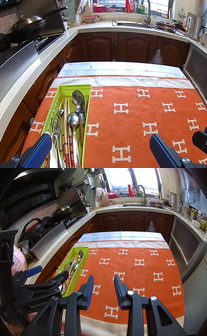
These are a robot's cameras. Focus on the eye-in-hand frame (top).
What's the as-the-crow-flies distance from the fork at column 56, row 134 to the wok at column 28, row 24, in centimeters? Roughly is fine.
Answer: 65 cm.
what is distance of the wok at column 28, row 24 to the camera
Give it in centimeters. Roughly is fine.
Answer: 53 cm.
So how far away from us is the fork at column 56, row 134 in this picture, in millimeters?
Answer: 278 mm.
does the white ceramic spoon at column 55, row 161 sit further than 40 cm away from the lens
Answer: Nope.
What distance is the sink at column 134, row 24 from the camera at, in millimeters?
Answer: 1191 mm.
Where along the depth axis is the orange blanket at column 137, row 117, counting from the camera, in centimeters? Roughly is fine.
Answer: 33 cm.
